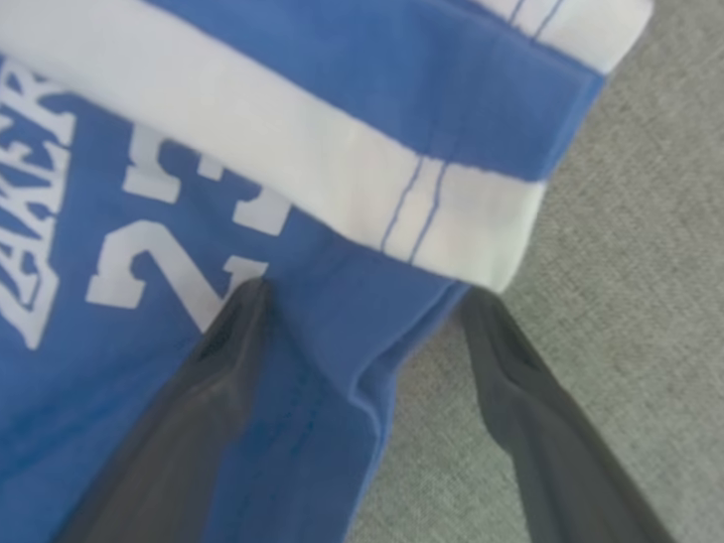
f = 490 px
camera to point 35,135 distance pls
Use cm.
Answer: About 8.0 cm from the camera.
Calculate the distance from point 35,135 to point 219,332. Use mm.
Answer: About 46 mm.
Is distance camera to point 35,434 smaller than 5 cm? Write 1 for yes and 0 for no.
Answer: 0
